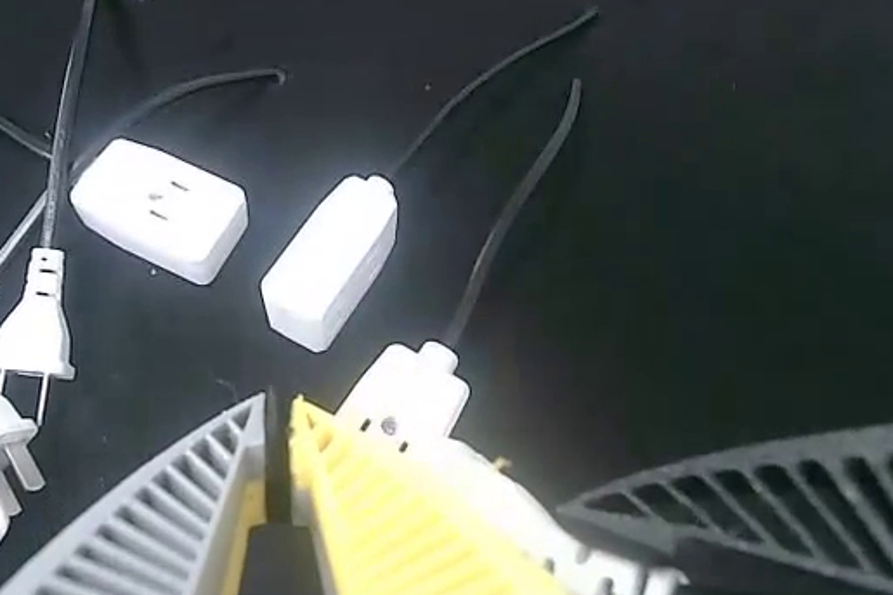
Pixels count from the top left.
Say the depth of the socket block.
1: 24.3 centimetres
2: 42.2 centimetres

1

Tell me the width of the socket block in the real world.
1: 2.3 centimetres
2: 3.3 centimetres

2

How long is the socket block physically?
1: 3.0 centimetres
2: 5.3 centimetres

2

